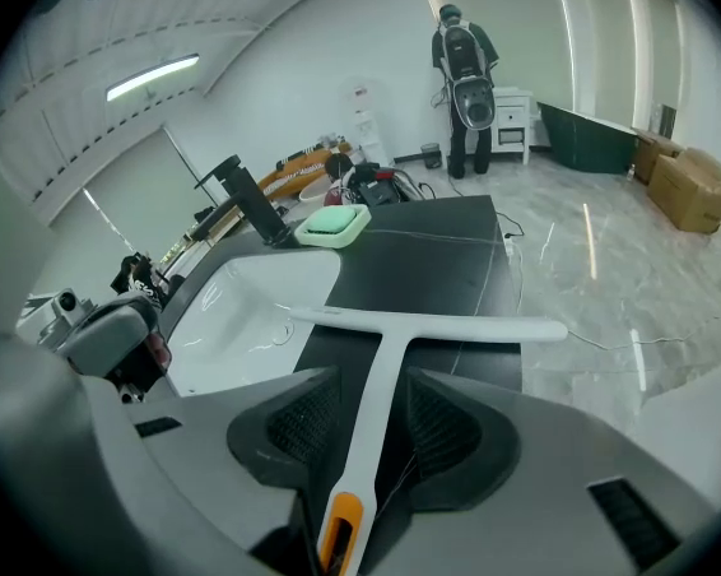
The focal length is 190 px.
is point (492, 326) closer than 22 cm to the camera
Yes.

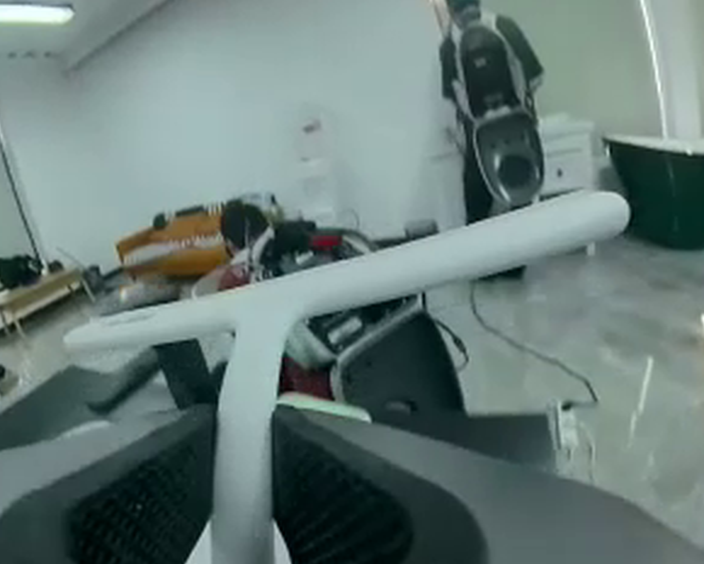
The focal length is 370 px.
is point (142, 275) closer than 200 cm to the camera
No.

